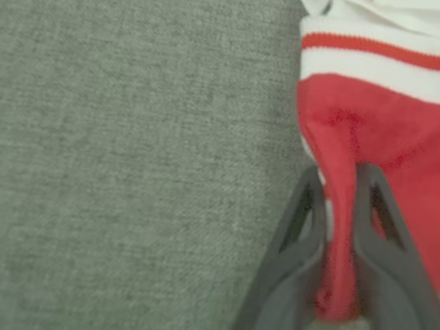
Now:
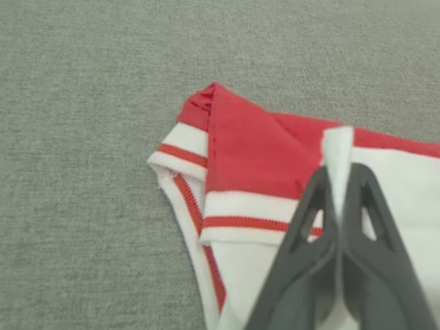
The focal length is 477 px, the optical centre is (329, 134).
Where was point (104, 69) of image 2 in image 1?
out of view
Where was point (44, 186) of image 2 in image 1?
out of view
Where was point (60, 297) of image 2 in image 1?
[194, 23]
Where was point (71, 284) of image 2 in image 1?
[206, 15]
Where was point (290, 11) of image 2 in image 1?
out of view
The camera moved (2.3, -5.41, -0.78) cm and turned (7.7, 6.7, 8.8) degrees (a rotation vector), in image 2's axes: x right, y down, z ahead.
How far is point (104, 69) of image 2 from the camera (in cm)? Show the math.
Same point in image 1: out of view, so can't triangulate
Estimated depth ≈ 20.9 cm
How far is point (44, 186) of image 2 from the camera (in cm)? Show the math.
Same point in image 1: out of view, so can't triangulate
Estimated depth ≈ 16.2 cm
